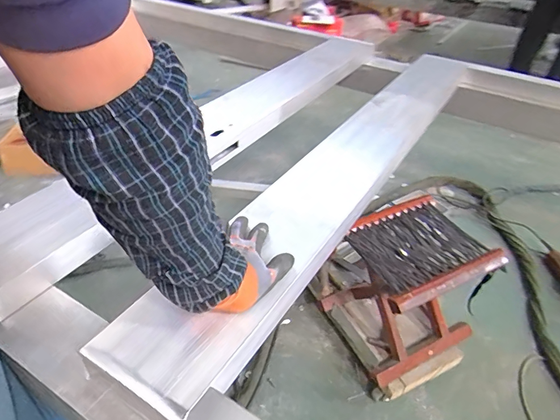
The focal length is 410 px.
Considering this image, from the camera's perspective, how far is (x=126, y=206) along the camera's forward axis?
0.32 metres

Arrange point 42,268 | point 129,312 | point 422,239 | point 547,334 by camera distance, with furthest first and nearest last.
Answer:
point 547,334, point 422,239, point 42,268, point 129,312

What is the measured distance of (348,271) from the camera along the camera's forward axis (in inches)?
48.20

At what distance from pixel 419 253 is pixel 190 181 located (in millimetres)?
713

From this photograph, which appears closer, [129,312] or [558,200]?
[129,312]

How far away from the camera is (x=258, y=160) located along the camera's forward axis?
185.1cm

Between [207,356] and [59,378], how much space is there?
18.0 centimetres

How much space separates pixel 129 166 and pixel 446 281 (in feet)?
2.39

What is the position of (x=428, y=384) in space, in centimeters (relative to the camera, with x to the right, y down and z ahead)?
(39.5, 46.5, 108.1)

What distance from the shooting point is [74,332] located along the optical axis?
532mm

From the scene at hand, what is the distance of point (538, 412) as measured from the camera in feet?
3.43

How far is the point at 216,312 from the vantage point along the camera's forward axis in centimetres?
50.6

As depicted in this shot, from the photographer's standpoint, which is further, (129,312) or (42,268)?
(42,268)

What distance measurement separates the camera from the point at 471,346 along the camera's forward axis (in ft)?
3.72

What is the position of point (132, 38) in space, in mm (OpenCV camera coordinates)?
(-94, -110, 259)

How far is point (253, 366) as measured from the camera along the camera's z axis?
106.1 centimetres

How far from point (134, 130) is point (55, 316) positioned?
1.302ft

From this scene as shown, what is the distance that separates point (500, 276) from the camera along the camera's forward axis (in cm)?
131.0

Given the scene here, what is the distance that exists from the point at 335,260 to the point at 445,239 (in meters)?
0.38

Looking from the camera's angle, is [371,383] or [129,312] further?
[371,383]

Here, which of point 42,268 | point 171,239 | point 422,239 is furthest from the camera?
point 422,239

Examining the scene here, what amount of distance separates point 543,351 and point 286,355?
0.75m

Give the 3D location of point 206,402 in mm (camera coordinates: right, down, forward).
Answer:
(-75, 197, 414)
